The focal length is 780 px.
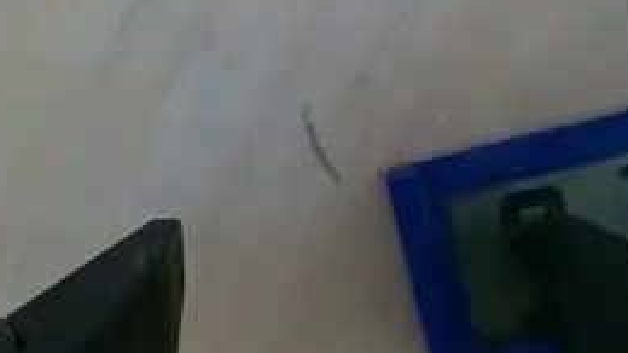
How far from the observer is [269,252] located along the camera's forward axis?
12.2 cm

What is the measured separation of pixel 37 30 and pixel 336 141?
1.97 inches

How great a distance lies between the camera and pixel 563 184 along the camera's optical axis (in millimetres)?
114

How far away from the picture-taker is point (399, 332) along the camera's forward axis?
0.403ft

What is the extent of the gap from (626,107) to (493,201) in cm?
2.4

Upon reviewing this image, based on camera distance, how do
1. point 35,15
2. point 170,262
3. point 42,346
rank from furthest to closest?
1. point 35,15
2. point 170,262
3. point 42,346

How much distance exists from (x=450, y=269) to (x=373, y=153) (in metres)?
0.02

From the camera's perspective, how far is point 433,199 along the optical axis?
0.12m

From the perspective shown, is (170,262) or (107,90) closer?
(170,262)

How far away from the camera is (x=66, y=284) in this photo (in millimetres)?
85

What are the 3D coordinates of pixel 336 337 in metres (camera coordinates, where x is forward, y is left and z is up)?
(0.123, -0.003, -0.024)

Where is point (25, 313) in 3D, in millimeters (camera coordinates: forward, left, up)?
(77, 28, -13)

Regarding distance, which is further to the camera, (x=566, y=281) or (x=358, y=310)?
(x=358, y=310)

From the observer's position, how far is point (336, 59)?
0.12m

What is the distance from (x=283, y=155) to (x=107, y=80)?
3.0 cm

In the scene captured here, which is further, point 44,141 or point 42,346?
point 44,141

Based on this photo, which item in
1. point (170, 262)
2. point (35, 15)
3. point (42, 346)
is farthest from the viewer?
point (35, 15)

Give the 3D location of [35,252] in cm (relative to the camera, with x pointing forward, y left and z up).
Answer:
(12.5, 4.5, -1.2)

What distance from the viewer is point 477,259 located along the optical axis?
0.380 ft

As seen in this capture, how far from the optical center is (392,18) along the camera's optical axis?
116 millimetres

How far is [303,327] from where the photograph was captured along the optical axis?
123mm

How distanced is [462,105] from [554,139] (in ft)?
0.05

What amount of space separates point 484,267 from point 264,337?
3.5 cm
